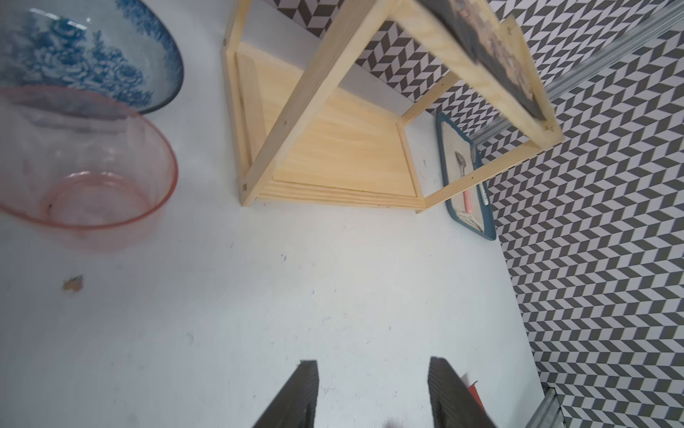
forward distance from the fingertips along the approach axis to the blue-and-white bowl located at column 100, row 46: 0.17 m
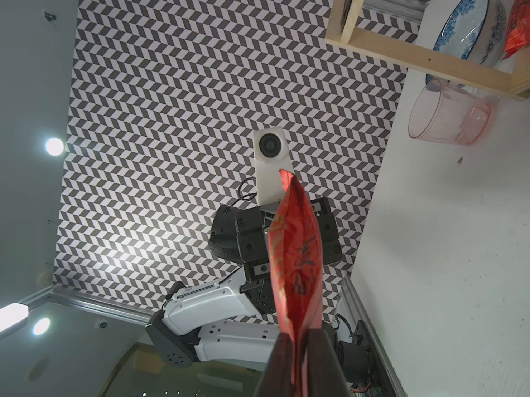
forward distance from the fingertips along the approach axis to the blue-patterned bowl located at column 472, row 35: 0.29 m
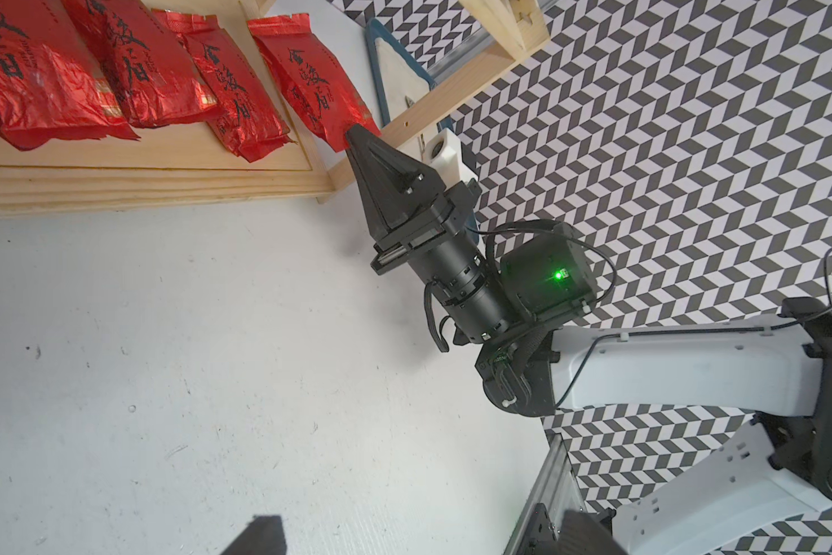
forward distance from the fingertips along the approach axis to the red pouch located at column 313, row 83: 0.27 m
